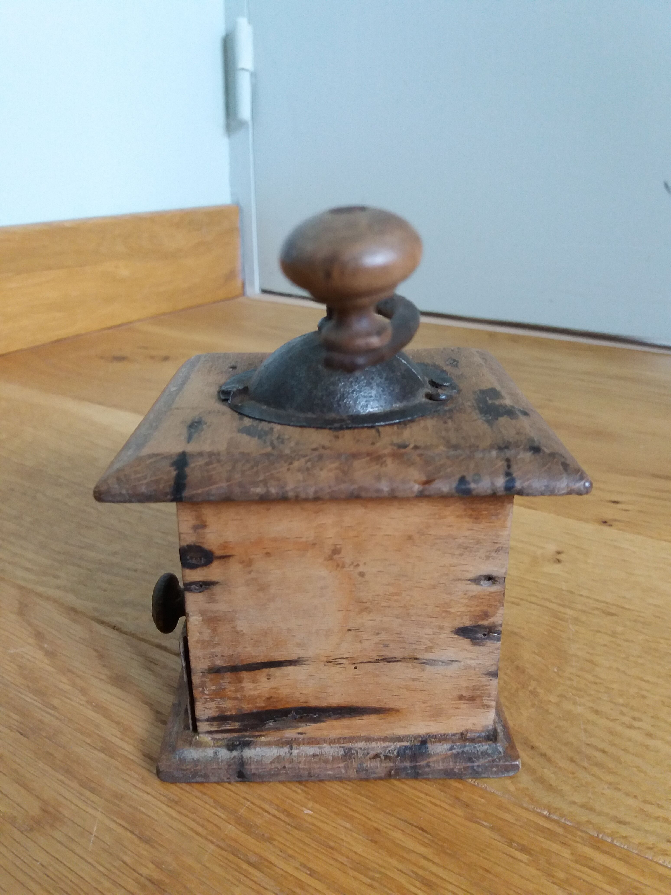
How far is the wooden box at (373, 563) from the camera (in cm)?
26.6
